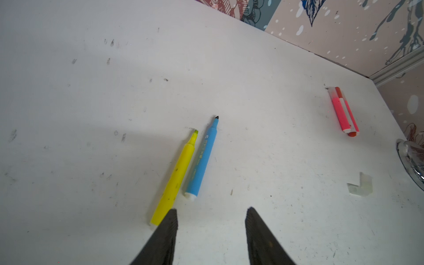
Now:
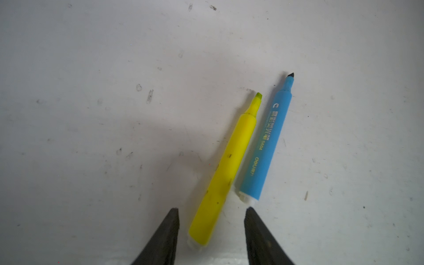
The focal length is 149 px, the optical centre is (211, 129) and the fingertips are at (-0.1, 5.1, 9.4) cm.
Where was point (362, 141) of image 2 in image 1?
[267, 153]
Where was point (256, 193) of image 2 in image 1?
[194, 191]
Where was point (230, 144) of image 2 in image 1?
[178, 163]
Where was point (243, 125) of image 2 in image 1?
[185, 150]
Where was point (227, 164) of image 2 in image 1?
[175, 175]
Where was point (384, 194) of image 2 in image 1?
[284, 186]
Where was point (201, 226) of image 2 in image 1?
[159, 216]
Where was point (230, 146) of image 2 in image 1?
[177, 164]
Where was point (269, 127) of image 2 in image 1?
[202, 150]
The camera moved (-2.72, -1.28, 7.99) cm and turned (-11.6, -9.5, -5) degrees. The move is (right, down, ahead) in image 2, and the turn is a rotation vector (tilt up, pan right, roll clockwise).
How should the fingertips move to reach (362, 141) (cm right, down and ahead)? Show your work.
Same point in image 1: (267, 153)
Lens distortion: small
Without the rotation = (267, 153) rotated by (11.6, 9.5, 5) degrees = (295, 129)
Shift in x = 295 − 362 = -67 px
Pixels from centre = 295 − 211 = 84 px
Depth = (focal length × move right − pixels from centre × move ahead) / shift = (149 × (-2.72) − 84 × 7.99) / (-67) = (-405.28 − 671.16) / (-67) = -1076.44 / (-67) = 16.1 cm
Right of the camera = (x − centre x) × depth / focal length = (362 − 211) × 16.1 / 149 = 16.3 cm
Down from the camera = (y − centre y) × depth / focal length = (141 − 129) × 16.1 / 149 = 1.3 cm
From the fingertips = (right, down, depth) − fingertips = (16.3, 1.3, 16.1) − (-0.1, 5.1, 9.4) = (16.4, -3.8, 6.7) cm
Would closing now pinch that exact spot? no
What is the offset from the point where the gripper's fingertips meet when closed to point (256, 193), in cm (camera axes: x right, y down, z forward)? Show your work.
Same point in image 1: (194, 191)
Lens distortion: small
Without the rotation = (194, 191) rotated by (11.6, 9.5, 5) degrees = (215, 157)
Shift in x = 215 − 256 = -41 px
Pixels from centre = 215 − 211 = 4 px
Depth = (focal length × move right − pixels from centre × move ahead) / shift = (149 × (-2.72) − 4 × 7.99) / (-41) = (-405.28 − 31.96) / (-41) = -437.24 / (-41) = 10.7 cm
Right of the camera ≈ 3.3 cm
Down from the camera ≈ 4.3 cm
From the fingertips = (right, down, depth) − fingertips = (3.3, 4.3, 10.7) − (-0.1, 5.1, 9.4) = (3.4, -0.8, 1.3) cm
Would closing now pinch that exact spot? maybe
